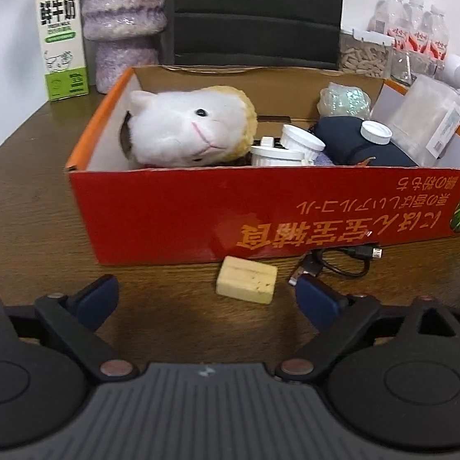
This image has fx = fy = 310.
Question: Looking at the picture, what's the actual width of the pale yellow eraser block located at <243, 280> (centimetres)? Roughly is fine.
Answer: 3

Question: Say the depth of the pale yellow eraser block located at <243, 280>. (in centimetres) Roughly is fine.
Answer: 16

